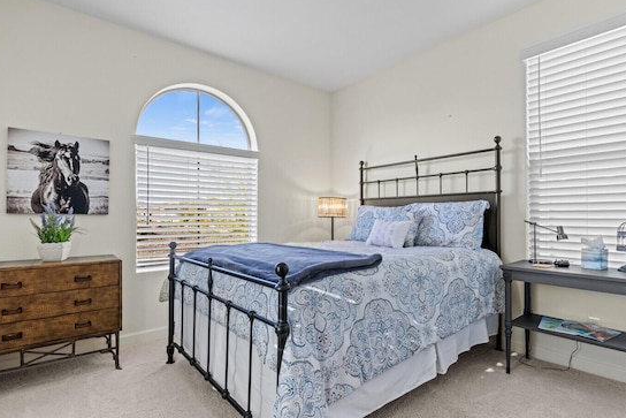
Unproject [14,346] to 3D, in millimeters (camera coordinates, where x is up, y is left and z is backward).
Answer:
(-880, 1911, -2311)

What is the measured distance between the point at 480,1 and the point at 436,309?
244 centimetres

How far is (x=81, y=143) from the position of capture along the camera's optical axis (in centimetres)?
303

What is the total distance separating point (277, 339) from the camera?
4.91 ft

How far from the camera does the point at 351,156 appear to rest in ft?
15.1

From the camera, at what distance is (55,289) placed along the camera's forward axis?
2474 millimetres

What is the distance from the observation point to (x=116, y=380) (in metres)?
2.47

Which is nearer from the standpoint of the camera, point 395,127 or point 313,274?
point 313,274

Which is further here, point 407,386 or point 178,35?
point 178,35

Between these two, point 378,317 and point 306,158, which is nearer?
point 378,317

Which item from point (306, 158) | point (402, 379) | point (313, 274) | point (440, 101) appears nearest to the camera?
point (313, 274)

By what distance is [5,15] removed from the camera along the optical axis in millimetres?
2759

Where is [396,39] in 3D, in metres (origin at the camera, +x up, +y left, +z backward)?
(1.63, -0.81, -3.49)

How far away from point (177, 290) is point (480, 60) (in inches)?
129

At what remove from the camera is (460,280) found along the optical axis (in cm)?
243

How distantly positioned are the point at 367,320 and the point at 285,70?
10.8 ft

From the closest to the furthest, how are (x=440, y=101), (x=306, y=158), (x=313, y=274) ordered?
1. (x=313, y=274)
2. (x=440, y=101)
3. (x=306, y=158)

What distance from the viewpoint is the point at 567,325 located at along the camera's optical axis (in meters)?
2.41

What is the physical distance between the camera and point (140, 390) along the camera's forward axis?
232cm

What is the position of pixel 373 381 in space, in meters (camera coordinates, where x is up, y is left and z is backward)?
(-0.89, -0.31, -1.80)

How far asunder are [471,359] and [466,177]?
1.60 m

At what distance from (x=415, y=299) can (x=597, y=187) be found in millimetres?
1694

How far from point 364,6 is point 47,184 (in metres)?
2.89
